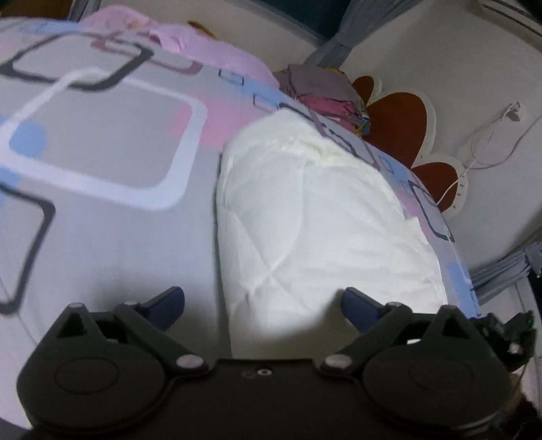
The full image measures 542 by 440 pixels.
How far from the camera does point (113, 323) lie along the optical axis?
78 mm

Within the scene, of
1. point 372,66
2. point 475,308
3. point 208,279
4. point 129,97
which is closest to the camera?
point 208,279

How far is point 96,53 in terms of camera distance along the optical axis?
0.905 ft

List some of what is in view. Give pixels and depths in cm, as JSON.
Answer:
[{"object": "patterned bed", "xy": [102, 141], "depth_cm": 19.9}]

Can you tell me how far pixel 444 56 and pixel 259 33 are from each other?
4.233 ft

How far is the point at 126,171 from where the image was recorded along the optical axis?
0.200m

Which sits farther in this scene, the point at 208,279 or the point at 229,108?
the point at 229,108

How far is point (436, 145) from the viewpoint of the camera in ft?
3.744

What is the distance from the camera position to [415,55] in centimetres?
128.8

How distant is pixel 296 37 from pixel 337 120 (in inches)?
30.72

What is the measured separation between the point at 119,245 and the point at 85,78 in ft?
0.851

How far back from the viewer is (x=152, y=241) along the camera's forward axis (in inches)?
7.18

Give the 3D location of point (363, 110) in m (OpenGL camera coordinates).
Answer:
(0.605, 0.781, -1.431)

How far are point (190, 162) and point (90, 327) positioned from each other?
0.217 m

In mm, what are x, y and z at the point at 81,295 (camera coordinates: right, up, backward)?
(-123, -42, -128)

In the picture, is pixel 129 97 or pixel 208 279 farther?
pixel 129 97

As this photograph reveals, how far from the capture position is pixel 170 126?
269 millimetres

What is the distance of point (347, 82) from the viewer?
147.4cm
